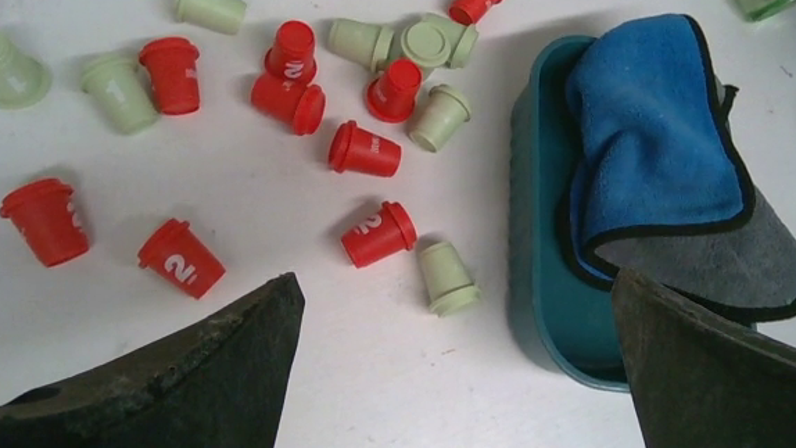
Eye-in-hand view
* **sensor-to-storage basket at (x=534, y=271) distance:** 33 cm
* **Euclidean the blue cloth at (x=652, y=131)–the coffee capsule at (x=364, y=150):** 20 cm
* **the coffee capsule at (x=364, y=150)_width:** 3 cm
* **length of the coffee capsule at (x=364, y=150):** 5 cm
